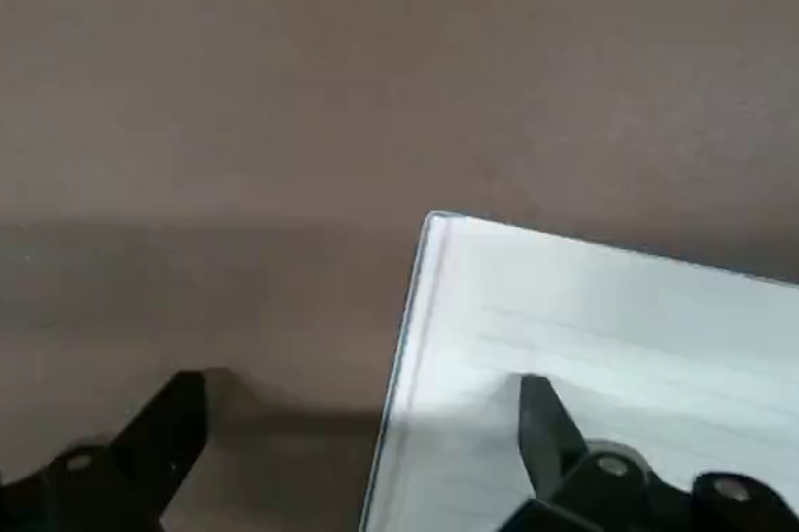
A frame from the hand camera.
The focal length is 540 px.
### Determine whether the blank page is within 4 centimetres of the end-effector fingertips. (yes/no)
No.

